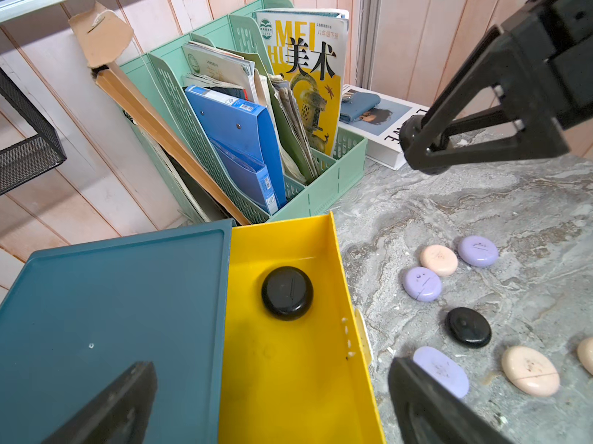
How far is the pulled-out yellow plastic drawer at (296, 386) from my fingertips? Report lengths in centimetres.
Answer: 12.0 centimeters.
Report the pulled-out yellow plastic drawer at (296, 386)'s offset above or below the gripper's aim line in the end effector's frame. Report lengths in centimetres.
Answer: 10.3 centimeters down.
